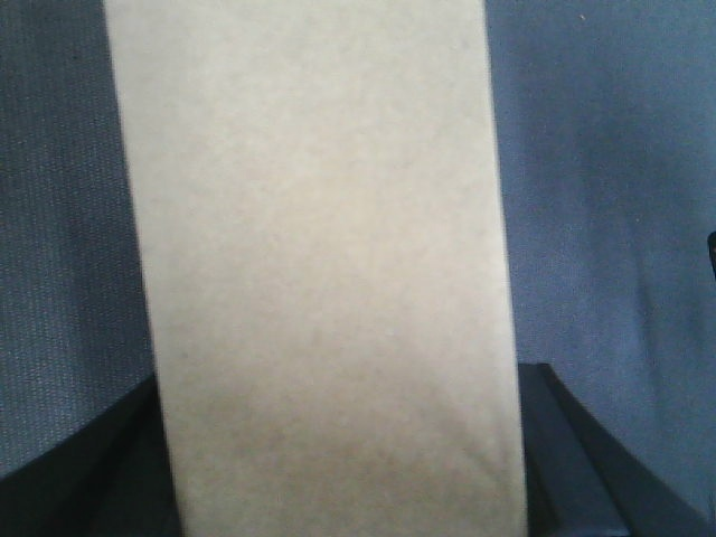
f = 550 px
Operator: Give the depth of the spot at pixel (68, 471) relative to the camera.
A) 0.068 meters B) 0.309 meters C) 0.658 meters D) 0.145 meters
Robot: A
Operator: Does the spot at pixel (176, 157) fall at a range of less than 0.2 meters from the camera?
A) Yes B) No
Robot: A
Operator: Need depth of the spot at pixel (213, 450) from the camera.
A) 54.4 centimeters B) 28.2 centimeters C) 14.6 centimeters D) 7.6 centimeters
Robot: D
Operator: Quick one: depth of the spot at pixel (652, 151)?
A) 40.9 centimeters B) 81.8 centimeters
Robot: A
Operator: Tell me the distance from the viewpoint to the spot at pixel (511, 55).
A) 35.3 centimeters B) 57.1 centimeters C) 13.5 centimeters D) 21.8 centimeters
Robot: A
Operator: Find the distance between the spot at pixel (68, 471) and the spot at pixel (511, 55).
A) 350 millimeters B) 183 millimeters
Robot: A
